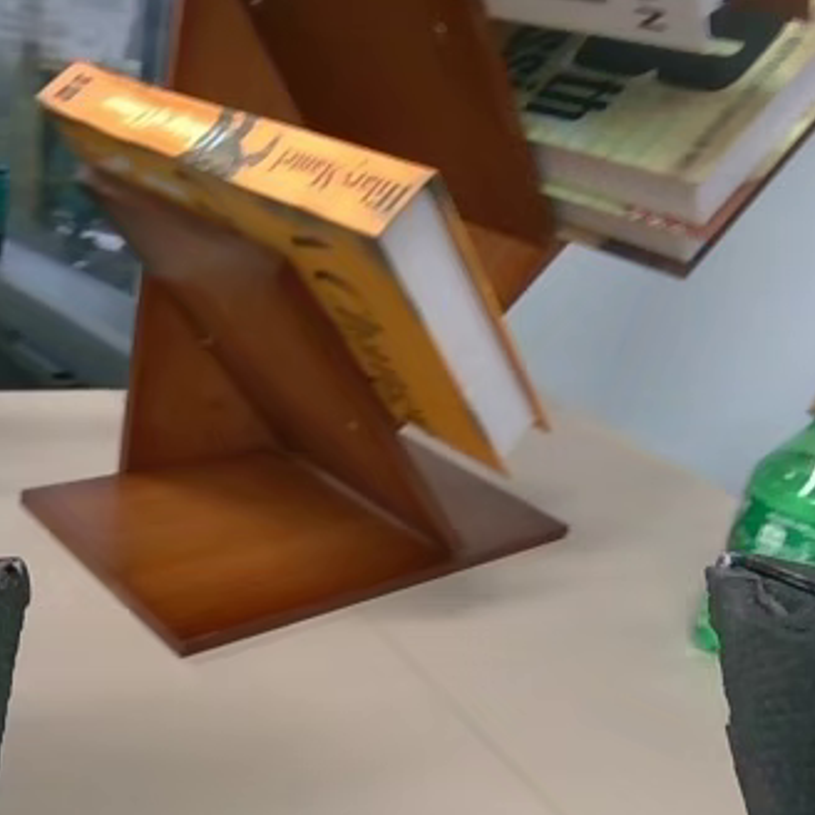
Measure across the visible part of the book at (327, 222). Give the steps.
Real size ≈ 19.7 cm
Edge pixels: (166, 89), (535, 395)
Size in pixels = sqrt((535 - 166)^2 + (395 - 89)^2) = 479 px
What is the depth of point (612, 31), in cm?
36.8
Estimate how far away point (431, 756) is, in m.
0.401
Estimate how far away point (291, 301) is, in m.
0.419
